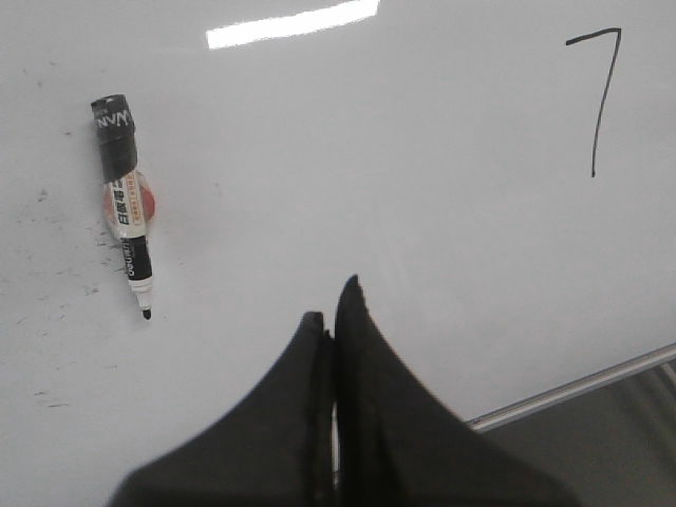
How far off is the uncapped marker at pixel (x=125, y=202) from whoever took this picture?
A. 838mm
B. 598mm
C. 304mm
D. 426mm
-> C
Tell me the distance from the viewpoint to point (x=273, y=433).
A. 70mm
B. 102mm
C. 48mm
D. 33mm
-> A
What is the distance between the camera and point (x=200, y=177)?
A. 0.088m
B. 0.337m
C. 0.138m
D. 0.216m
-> B
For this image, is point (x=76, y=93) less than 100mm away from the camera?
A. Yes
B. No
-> B
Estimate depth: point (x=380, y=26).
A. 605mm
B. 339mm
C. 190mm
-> B
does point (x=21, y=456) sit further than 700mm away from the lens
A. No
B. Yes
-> A
